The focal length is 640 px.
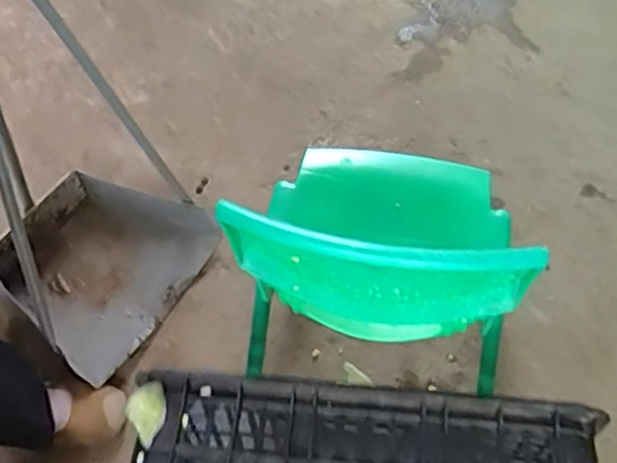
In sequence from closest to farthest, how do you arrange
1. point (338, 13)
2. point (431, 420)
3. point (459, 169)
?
point (431, 420) → point (459, 169) → point (338, 13)

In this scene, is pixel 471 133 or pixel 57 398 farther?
pixel 471 133

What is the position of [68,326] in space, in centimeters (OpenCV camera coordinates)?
(-38.0, 14.9, 105.6)

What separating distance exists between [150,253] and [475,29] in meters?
0.829

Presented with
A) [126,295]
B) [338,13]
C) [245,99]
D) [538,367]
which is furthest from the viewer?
[338,13]

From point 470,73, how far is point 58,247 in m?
0.862

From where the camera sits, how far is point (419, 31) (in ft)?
4.611

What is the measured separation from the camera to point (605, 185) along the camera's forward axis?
1141mm

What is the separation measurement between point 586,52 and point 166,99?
3.134ft

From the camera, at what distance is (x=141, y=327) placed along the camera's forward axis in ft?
3.473

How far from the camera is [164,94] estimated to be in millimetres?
1355

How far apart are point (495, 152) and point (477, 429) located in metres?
0.662

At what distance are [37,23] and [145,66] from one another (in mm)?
328

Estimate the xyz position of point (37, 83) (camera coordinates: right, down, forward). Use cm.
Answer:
(-57.9, -31.9, 138.8)

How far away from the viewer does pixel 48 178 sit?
126.1cm

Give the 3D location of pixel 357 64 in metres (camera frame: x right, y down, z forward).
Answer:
(0.107, -0.362, 1.369)

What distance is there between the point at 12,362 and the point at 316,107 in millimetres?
728

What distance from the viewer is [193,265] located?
1.118 meters

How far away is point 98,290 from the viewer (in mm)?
1105

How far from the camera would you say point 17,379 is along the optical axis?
0.841 metres

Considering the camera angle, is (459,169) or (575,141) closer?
(459,169)

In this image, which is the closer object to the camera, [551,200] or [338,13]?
[551,200]

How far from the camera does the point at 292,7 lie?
1.486 m
